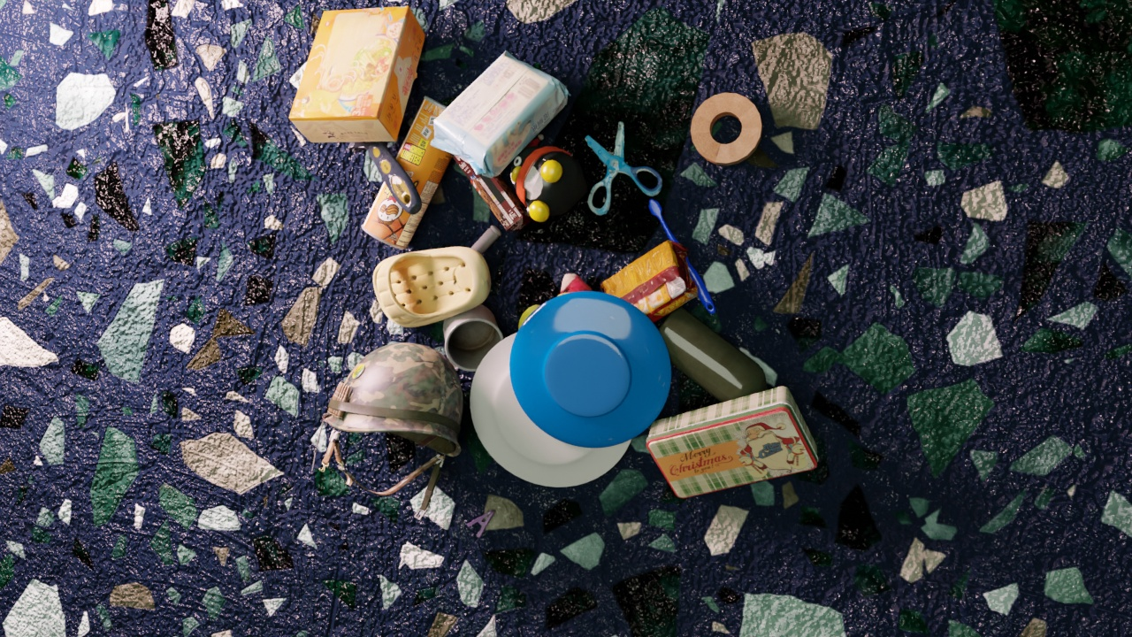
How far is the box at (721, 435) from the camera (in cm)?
108.1
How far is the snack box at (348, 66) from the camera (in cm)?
118.8
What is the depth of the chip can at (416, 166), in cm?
120.4
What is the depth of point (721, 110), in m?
1.09
